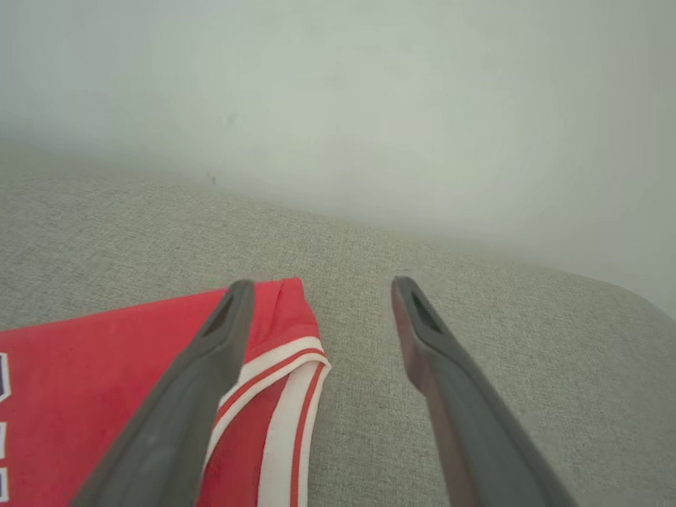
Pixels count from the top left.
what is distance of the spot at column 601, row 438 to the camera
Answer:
19 centimetres
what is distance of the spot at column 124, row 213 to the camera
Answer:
27 centimetres
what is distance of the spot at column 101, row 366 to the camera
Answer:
15 centimetres
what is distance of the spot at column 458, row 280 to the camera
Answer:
28 centimetres
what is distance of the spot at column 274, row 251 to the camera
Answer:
26 centimetres
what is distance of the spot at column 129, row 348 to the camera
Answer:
16 centimetres
